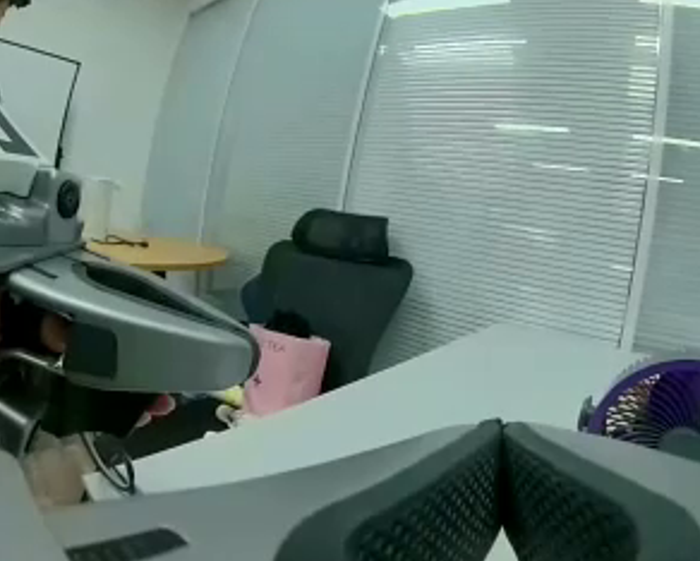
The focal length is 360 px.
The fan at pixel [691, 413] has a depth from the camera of 18.1 centimeters.
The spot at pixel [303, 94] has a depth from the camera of 165.5 centimeters.
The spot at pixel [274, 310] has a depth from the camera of 117.8 centimeters.
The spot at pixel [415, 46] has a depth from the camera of 124.6 centimeters.
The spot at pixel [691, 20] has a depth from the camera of 58.4 centimeters.
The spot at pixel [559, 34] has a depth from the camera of 87.3 centimeters.
